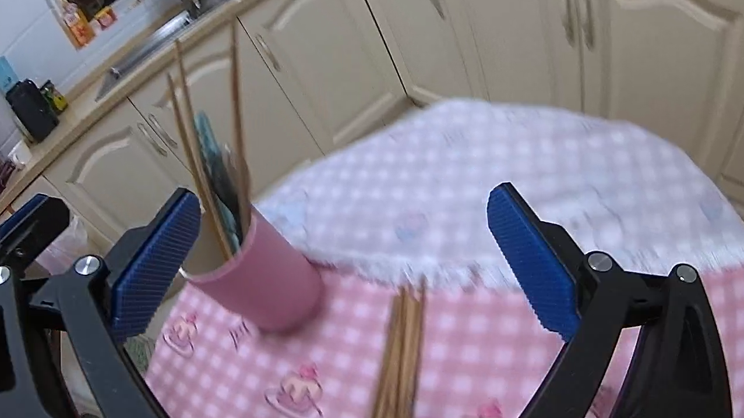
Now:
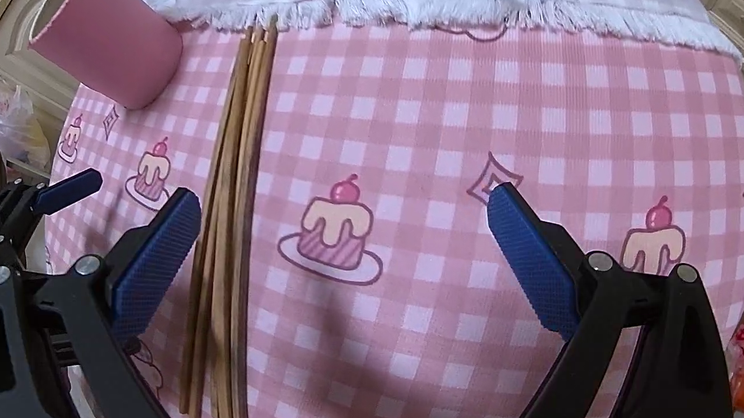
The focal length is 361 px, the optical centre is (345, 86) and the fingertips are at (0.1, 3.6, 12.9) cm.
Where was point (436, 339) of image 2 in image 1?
out of view
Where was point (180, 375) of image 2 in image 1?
out of view
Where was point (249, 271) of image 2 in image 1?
out of view
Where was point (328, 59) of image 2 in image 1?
[473, 318]
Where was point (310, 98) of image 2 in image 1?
[459, 348]
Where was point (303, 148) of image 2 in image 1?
[455, 384]
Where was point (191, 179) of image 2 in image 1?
[348, 404]
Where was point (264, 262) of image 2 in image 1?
out of view
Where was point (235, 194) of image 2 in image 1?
out of view
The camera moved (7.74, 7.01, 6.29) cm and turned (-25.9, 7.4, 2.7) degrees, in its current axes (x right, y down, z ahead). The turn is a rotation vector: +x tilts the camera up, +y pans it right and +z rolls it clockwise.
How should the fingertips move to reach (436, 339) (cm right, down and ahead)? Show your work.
In image 1: out of view, so can't triangulate
Estimated depth ≈ 12.3 cm
Right of the camera ≈ 3.9 cm
Down from the camera ≈ 10.9 cm
From the fingertips = (right, down, depth) − fingertips = (3.9, 10.9, 12.3) − (0.1, 3.6, 12.9) = (3.8, 7.3, -0.6) cm
Would the fingertips close on that exact spot? no
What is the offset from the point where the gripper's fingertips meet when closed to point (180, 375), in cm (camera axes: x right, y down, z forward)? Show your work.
In image 1: out of view, so can't triangulate
Estimated depth ≈ 14.3 cm
Right of the camera ≈ -9.7 cm
Down from the camera ≈ 17.0 cm
From the fingertips = (right, down, depth) − fingertips = (-9.7, 17.0, 14.3) − (0.1, 3.6, 12.9) = (-9.8, 13.4, 1.4) cm
Would the fingertips close on that exact spot? no
